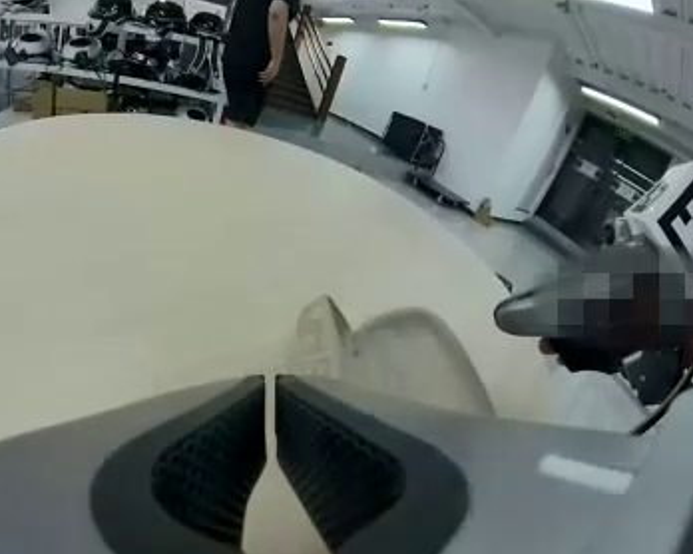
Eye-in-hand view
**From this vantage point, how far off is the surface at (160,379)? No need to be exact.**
0.18 metres

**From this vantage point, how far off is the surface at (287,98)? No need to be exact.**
4.99 metres

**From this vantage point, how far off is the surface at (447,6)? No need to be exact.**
3.67 metres

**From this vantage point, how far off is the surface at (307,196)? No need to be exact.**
0.56 metres

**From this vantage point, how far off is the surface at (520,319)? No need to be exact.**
0.22 metres

